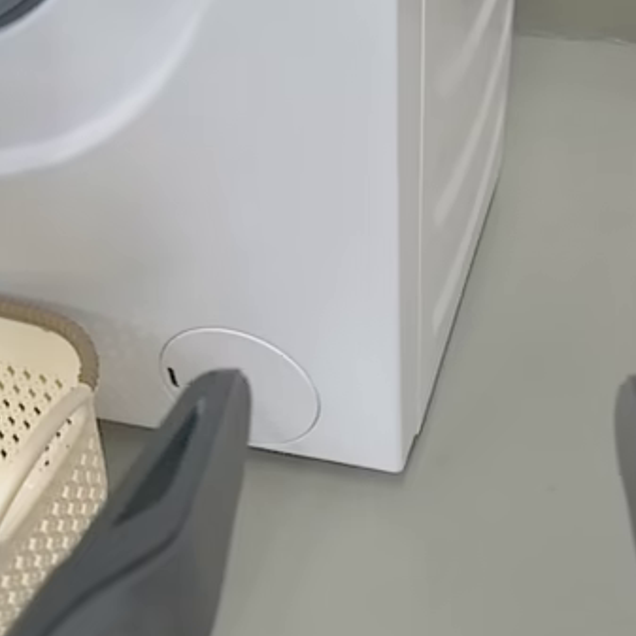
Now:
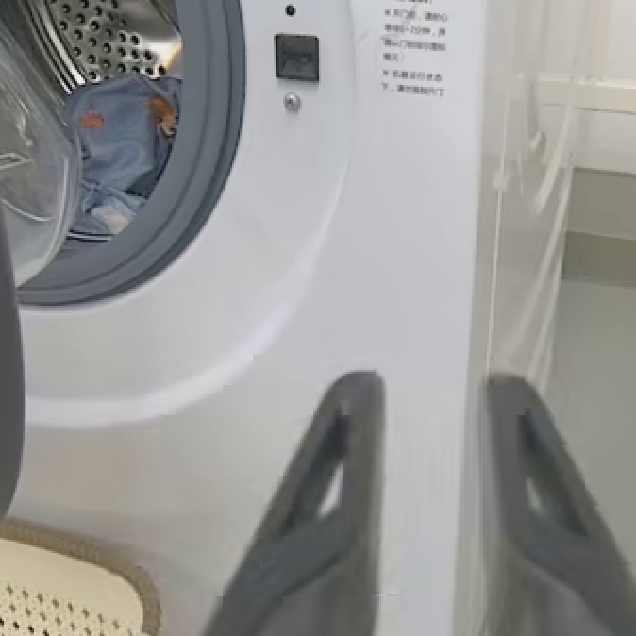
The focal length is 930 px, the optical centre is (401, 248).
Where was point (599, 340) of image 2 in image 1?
[556, 96]
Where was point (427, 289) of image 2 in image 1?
out of view
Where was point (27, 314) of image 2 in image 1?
out of view
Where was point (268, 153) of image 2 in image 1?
out of view
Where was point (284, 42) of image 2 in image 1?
out of view
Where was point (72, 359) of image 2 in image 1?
out of view
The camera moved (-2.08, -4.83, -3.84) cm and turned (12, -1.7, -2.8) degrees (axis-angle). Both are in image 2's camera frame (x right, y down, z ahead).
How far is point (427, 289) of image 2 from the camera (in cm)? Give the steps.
In image 1: out of view, so can't triangulate
Depth ≈ 44.3 cm
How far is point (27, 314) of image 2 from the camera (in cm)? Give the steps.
In image 1: out of view, so can't triangulate
Depth ≈ 55.9 cm
